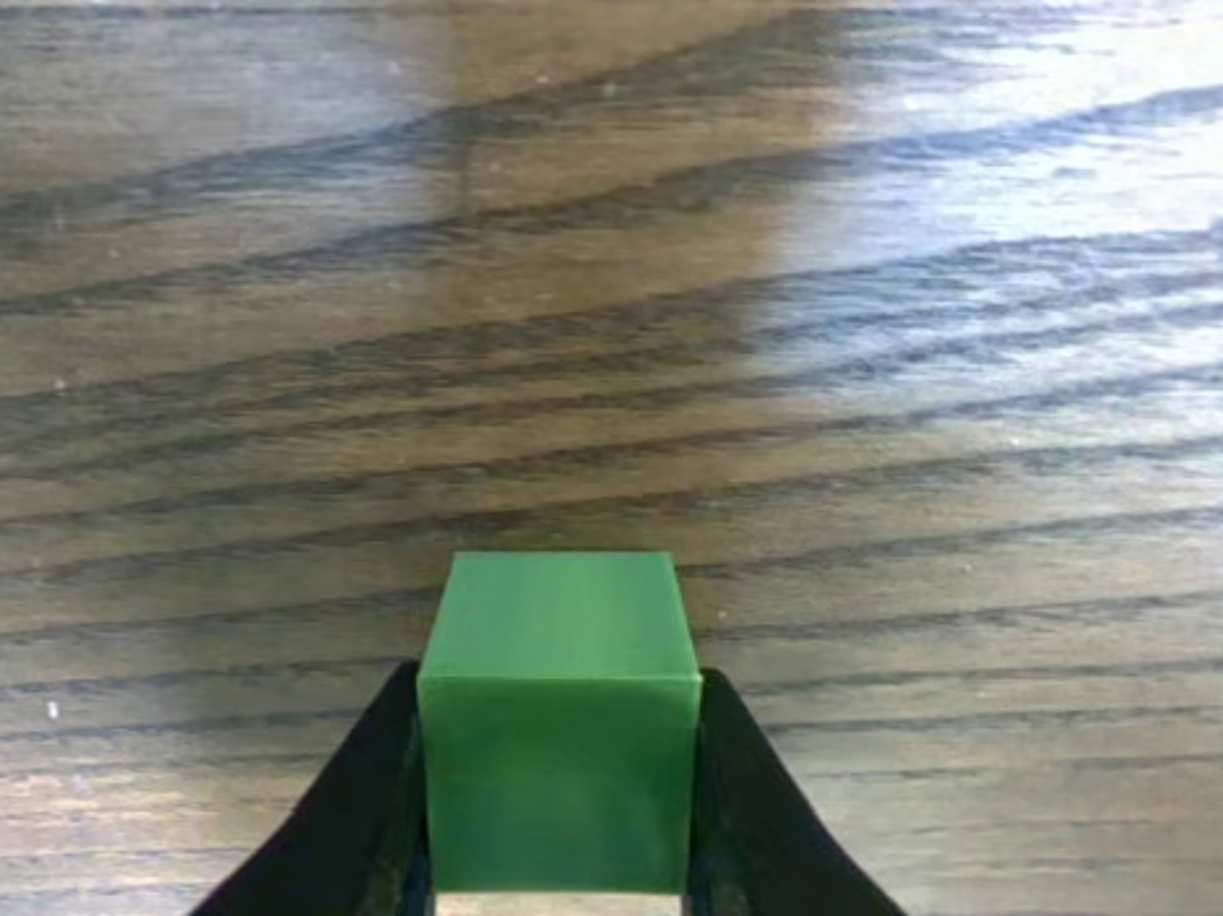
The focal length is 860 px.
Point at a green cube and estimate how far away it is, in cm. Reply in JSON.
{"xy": [563, 667], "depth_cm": 7.7}
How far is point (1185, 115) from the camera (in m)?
0.085
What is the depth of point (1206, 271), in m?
0.089
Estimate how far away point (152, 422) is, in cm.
10.0
